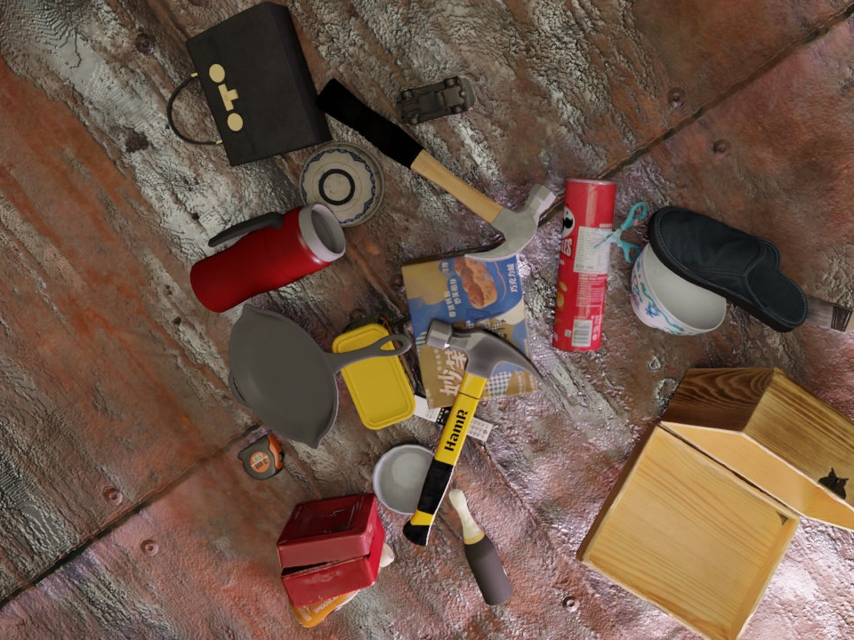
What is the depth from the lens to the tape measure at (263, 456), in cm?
117.2
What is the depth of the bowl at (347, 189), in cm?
108.0
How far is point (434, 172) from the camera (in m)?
1.029
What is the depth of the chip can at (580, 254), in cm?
110.6
